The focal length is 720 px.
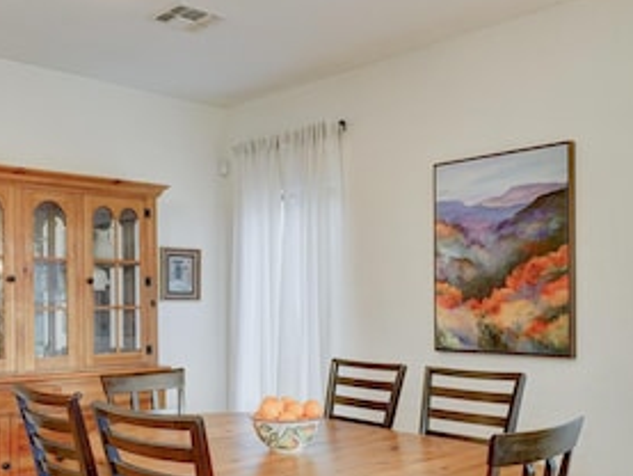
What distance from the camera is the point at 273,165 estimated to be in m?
4.90

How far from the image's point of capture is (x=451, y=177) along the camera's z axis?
156 inches

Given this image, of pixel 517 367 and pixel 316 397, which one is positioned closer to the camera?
pixel 517 367

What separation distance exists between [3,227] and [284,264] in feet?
5.74

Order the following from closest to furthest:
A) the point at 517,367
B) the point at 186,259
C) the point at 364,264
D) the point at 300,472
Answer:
1. the point at 300,472
2. the point at 517,367
3. the point at 364,264
4. the point at 186,259

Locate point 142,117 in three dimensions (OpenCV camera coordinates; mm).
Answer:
(-1204, -812, 4963)

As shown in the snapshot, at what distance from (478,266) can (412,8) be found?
1.33 metres

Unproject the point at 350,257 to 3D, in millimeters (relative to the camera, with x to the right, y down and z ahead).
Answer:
(201, 130, 4426)

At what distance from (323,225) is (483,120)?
46.3 inches

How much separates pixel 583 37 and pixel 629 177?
71 centimetres

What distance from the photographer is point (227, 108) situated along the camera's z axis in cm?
543

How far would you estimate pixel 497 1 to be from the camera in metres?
3.56

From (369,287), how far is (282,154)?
114 centimetres

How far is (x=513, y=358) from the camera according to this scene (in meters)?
3.64

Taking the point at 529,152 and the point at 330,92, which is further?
the point at 330,92

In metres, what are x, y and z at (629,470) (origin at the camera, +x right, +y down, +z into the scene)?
(1.40, 1.05, 3.23)

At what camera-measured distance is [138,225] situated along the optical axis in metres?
4.39

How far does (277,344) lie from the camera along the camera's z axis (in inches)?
186

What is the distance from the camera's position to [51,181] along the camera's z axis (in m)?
3.96

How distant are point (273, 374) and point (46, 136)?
6.91 feet

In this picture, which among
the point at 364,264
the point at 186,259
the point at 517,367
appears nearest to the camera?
the point at 517,367

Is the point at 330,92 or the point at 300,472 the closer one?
the point at 300,472

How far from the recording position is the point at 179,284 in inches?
200
